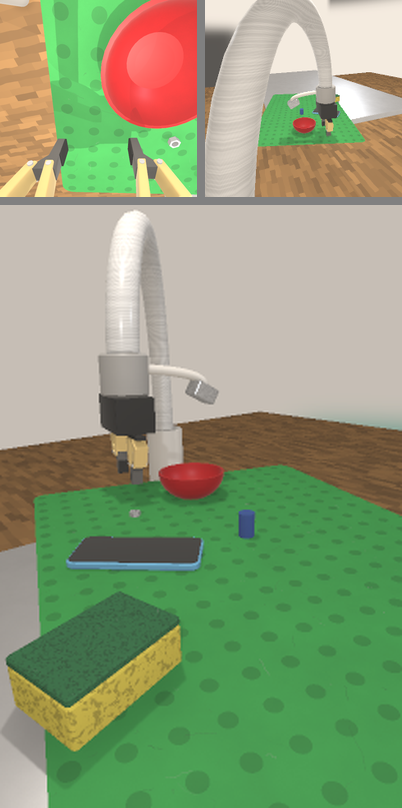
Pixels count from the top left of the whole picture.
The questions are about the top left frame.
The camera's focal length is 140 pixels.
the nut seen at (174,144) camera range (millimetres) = 179
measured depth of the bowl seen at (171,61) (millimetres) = 127
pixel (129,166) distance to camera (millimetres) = 209
